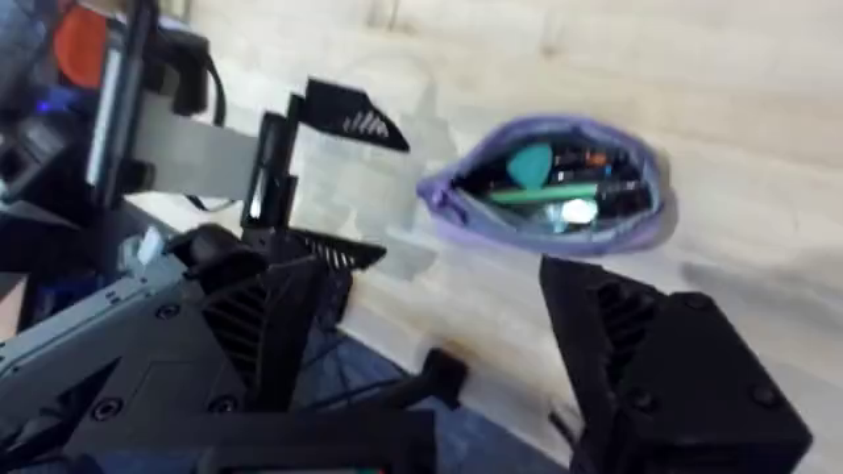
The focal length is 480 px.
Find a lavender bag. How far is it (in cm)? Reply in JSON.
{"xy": [461, 211], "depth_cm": 43.9}
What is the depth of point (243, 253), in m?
0.512
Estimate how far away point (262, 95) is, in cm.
66.8
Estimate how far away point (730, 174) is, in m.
0.381
